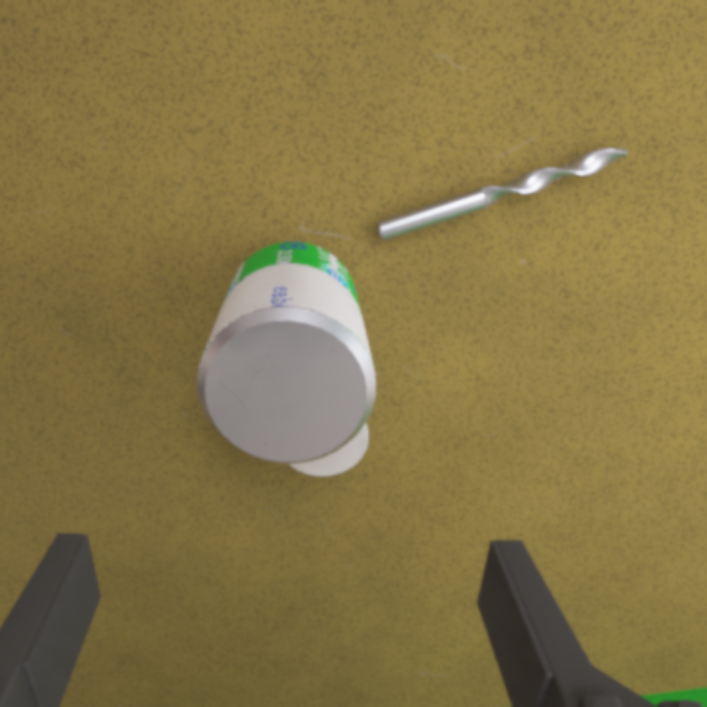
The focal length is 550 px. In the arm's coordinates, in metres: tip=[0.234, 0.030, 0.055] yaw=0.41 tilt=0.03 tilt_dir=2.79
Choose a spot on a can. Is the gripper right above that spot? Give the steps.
Can: at (287, 358)
Spot straight below the gripper: (295, 395)
Error right in the picture ≈ -0.003 m
Error up in the picture ≈ 0.016 m
Picture right, in the arm's axes = (cos(yaw), sin(yaw)) = (cos(0.41), sin(0.41)) = (0.917, 0.399)
Picture up, in the arm's axes = (-sin(yaw), cos(yaw)) = (-0.399, 0.917)
Move = error right × picture right + error up × picture up = -0.003 × (0.917, 0.399) + 0.016 × (-0.399, 0.917) = (-0.009, 0.013) m
Target = tip + move = (0.234, 0.030) + (-0.009, 0.013) = (0.225, 0.043) m
Length of the move = √((-0.009)² + 0.013²) = 0.016 m
Lined up (within 0.02 m)? 0.016 < 0.02, so yes
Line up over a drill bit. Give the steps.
Drill bit: at (494, 193)
Spot straight below the gripper: (295, 395)
Error right in the picture ≈ 0.101 m
Error up in the picture ≈ 0.063 m
Picture right, in the arm's axes = (cos(yaw), sin(yaw)) = (cos(0.41), sin(0.41)) = (0.917, 0.399)
Picture up, in the arm's axes = (-sin(yaw), cos(yaw)) = (-0.399, 0.917)
Move = error right × picture right + error up × picture up = 0.101 × (0.917, 0.399) + 0.063 × (-0.399, 0.917) = (0.067, 0.098) m
Target = tip + move = (0.234, 0.030) + (0.067, 0.098) = (0.301, 0.128) m
Length of the move = √(0.067² + 0.098²) = 0.119 m
Lined up before the move (within 0.02 m)? 0.119 ≥ 0.02, so no
